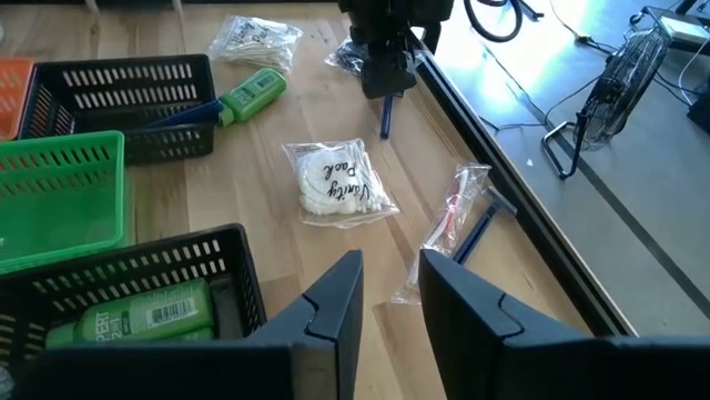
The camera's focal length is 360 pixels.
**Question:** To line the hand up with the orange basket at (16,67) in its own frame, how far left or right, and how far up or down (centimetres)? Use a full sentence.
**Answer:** To line the gripper up with the orange basket at (16,67) in its own frame, it should move 33.2 centimetres left and 5.4 centimetres up.

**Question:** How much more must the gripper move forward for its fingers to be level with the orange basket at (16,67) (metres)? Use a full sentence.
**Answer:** The along-axis distance from the fingertips to the orange basket at (16,67) works out to 0.254 metres.

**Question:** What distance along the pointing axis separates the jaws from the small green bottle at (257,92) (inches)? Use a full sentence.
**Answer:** The approach depth from the fingertips to the small green bottle at (257,92) is about 12.8 inches.

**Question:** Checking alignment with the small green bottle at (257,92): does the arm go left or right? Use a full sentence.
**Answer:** To line up with the small green bottle at (257,92), the gripper must shift left.

